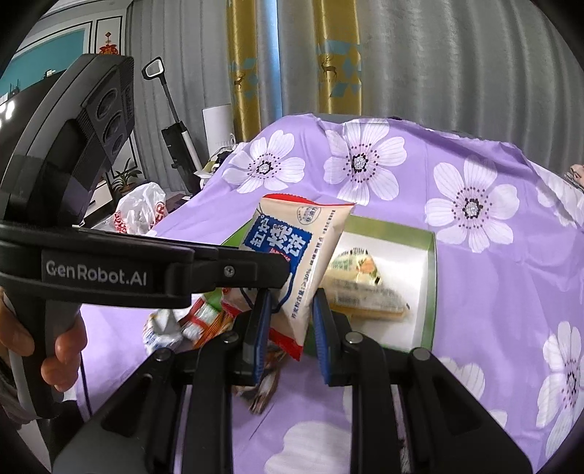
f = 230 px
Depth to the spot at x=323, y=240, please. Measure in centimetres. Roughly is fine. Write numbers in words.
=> twelve centimetres
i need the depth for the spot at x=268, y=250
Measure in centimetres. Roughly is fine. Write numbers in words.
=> fourteen centimetres
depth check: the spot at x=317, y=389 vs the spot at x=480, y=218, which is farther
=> the spot at x=480, y=218
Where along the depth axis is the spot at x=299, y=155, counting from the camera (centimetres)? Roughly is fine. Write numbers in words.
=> sixty-two centimetres
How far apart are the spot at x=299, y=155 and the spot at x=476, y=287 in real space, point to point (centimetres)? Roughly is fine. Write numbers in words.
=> fifty-five centimetres
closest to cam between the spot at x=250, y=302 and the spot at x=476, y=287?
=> the spot at x=250, y=302
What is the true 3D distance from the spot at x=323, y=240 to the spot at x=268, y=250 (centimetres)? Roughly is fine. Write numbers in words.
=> four centimetres
